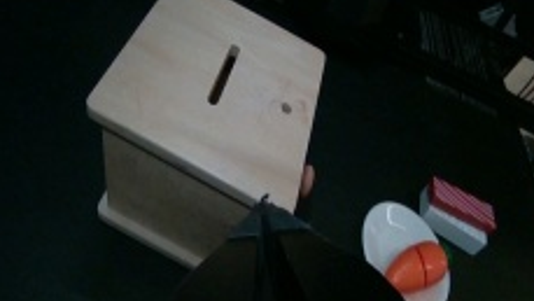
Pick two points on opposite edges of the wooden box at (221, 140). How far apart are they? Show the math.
True size ≈ 14.5 cm
Opposite edges: (104, 75), (299, 184)
Size in the image = √((299 - 104)² + (184 - 75)²) = 223 px
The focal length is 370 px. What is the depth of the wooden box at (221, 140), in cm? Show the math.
Depth = focal length × true size / size in the image = 370 × 14.5 / 223 = 24.1 cm
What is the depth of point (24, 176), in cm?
31.5
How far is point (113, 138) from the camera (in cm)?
25.2
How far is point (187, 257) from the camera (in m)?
0.312
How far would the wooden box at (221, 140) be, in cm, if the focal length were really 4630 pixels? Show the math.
Depth = focal length × true size / size in the image = 4630 × 14.5 / 223 = 301.1 cm
